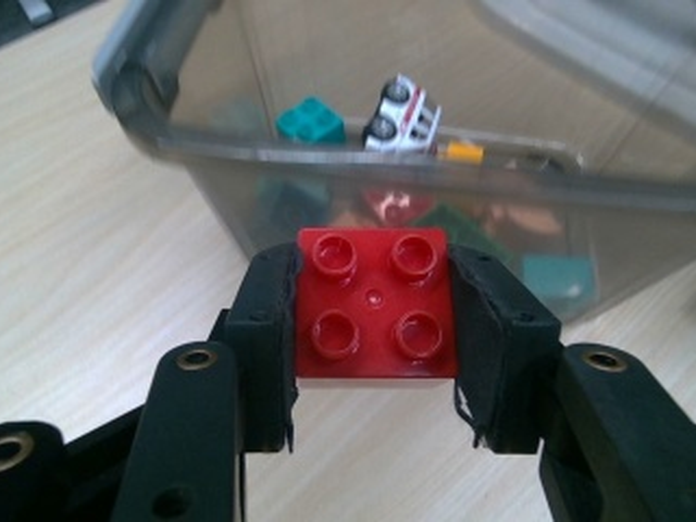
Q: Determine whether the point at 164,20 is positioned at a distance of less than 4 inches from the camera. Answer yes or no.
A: no
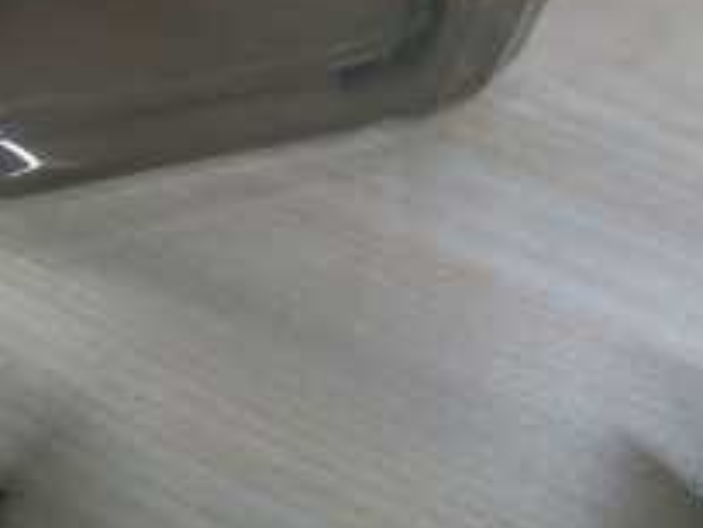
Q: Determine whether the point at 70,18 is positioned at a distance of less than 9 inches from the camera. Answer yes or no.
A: yes
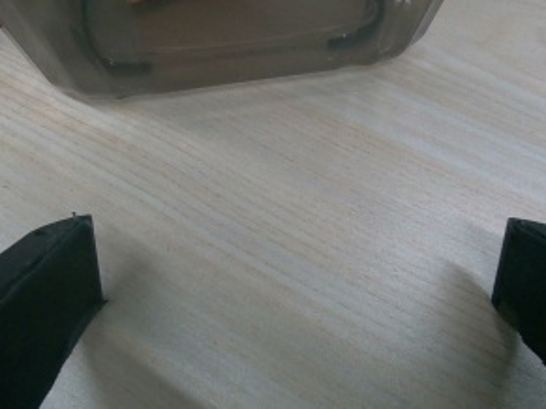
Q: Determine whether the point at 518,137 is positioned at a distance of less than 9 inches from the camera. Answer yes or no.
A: yes
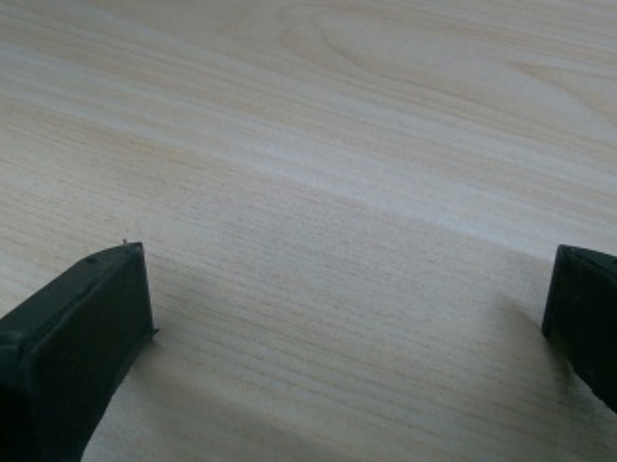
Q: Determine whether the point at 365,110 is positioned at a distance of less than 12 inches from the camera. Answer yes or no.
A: yes
